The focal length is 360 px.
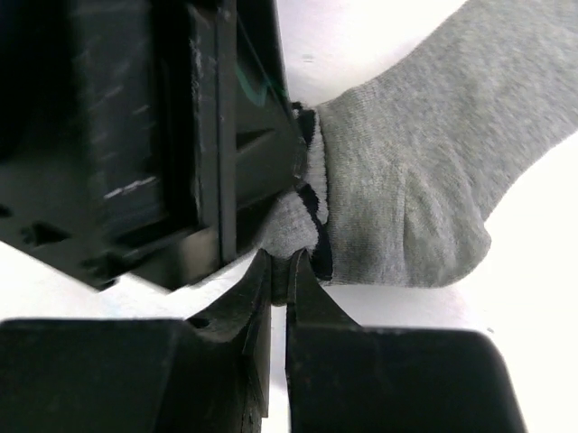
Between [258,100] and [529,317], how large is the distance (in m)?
0.160

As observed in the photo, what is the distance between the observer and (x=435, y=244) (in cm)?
15.0

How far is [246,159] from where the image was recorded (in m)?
0.101

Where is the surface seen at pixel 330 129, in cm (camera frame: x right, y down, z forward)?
(1.5, -3.7, 15.4)

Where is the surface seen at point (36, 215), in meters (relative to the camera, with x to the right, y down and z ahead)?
(-0.048, 0.000, 0.065)

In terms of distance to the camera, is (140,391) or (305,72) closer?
(140,391)

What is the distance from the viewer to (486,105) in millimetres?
154

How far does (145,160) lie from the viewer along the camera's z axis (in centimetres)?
5.8

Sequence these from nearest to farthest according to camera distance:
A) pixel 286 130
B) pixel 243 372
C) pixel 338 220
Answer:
pixel 243 372, pixel 286 130, pixel 338 220

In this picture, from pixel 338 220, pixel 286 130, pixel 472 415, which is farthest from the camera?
pixel 338 220

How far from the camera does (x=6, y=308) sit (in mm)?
163

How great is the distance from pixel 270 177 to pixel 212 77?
0.058m

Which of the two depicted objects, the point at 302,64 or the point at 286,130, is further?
the point at 302,64

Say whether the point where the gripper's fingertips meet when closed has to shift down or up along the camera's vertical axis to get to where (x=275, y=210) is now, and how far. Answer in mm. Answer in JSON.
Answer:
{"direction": "up", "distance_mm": 20}

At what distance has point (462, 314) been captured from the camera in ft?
0.544

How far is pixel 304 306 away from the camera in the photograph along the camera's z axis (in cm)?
8.7

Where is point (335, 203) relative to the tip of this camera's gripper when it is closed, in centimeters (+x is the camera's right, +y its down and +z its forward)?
(2.2, -2.3, 0.2)

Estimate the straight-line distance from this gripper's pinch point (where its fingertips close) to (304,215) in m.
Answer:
0.021

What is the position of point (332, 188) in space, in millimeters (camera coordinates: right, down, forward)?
(15, -11, 151)

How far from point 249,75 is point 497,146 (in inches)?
4.61

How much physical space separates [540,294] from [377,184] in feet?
0.316

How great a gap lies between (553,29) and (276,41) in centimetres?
14.0

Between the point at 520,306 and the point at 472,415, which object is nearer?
the point at 472,415

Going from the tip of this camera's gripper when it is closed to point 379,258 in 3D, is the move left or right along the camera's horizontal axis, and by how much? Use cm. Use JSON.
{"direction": "right", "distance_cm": 4.1}

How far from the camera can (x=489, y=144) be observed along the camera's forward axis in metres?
0.154

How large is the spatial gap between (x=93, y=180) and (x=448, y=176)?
0.457ft

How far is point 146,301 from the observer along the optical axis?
164 mm
